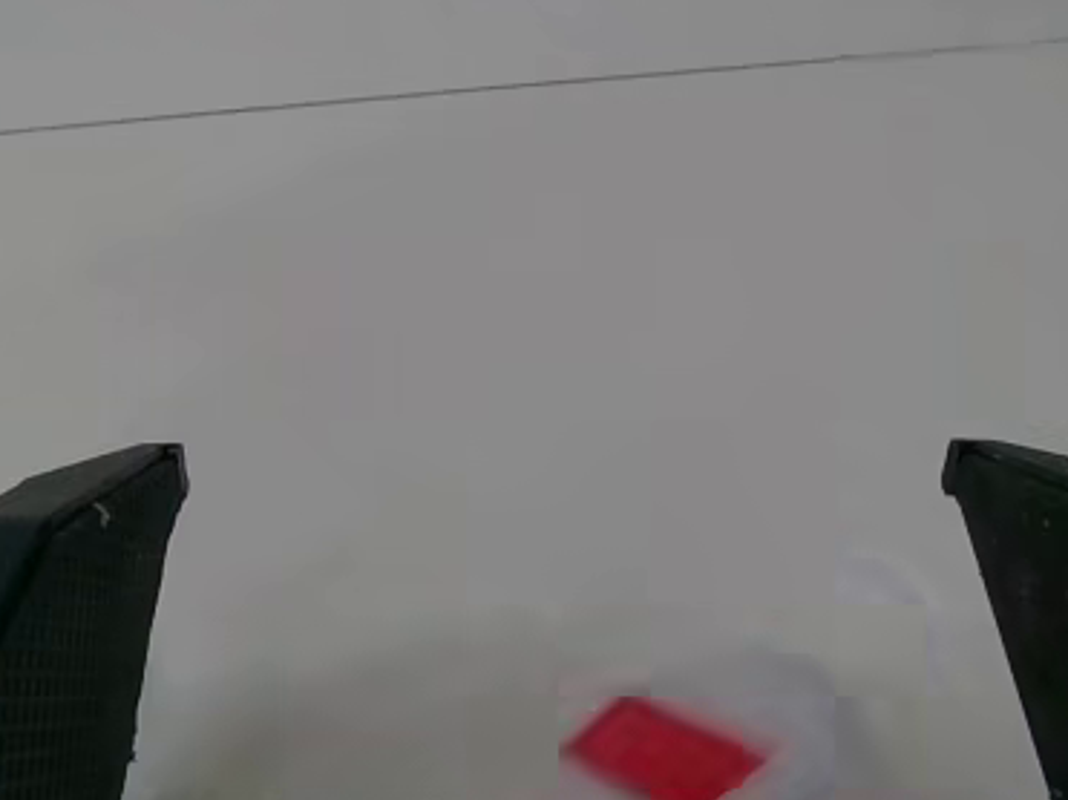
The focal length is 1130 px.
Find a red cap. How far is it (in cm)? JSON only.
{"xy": [666, 758], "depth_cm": 13.0}
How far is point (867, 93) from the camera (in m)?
0.263
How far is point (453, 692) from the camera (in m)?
0.139
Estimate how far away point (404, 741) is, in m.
0.134
